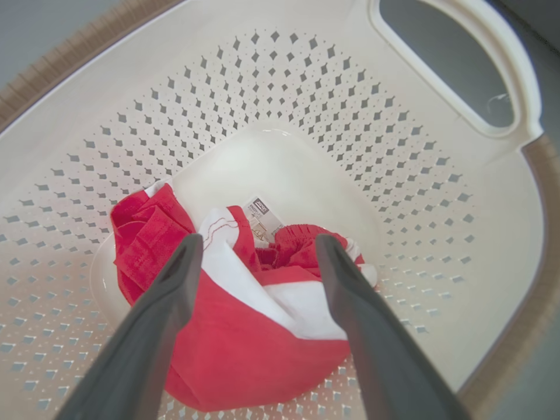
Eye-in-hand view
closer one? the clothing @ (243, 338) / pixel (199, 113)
The clothing @ (243, 338).
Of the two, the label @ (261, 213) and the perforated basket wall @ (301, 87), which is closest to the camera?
The perforated basket wall is nearer the lens.
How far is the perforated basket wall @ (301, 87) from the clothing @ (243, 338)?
Approximately 16.5cm.
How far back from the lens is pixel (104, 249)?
The camera is 24.7cm from pixel (104, 249).
